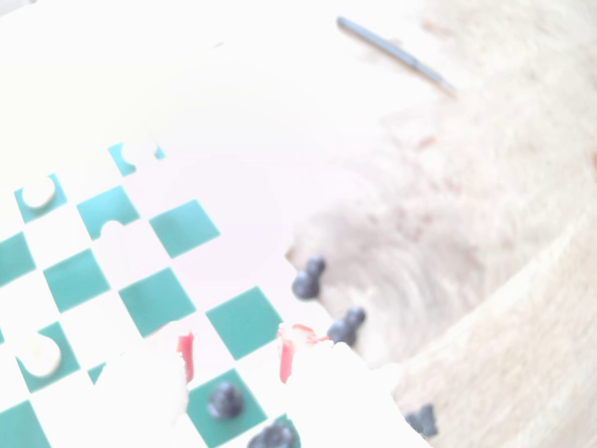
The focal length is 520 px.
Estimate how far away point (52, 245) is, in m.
0.286
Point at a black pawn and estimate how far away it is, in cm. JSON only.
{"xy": [224, 400], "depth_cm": 23.8}
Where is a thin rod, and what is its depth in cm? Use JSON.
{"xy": [395, 52], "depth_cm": 37.4}
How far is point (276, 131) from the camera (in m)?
0.330
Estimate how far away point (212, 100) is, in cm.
34.3
